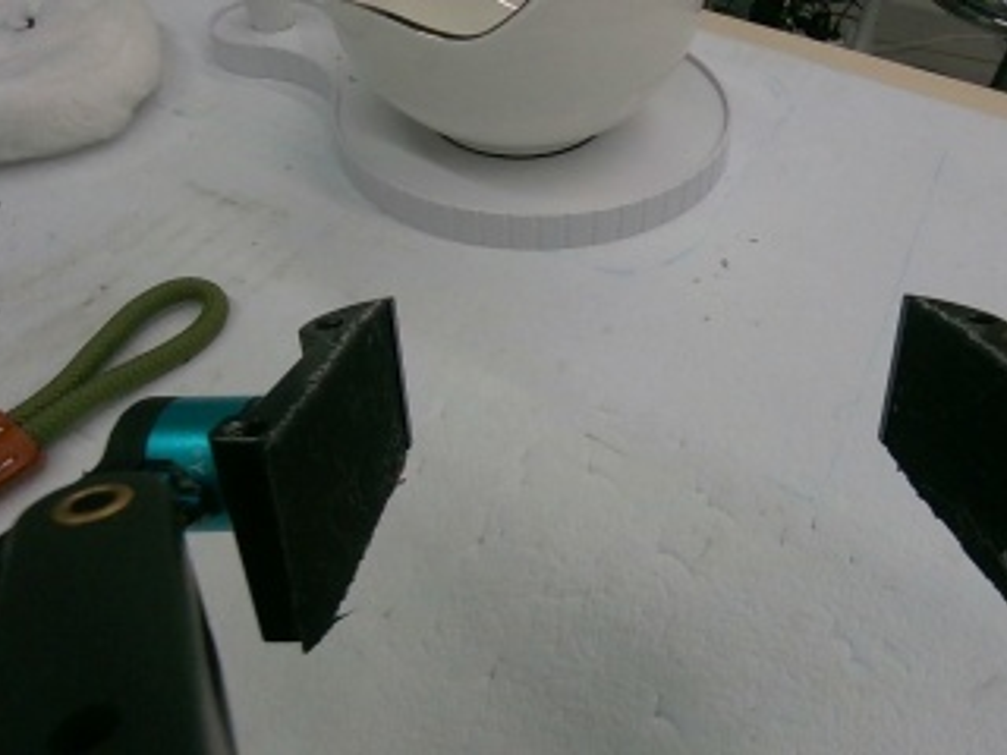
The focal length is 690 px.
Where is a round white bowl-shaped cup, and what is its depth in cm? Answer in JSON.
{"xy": [520, 86], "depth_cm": 21.4}
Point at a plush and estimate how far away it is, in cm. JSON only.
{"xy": [42, 67], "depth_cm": 29.4}
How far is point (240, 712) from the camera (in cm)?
14.4
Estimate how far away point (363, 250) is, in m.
0.24
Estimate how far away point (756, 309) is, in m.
0.23
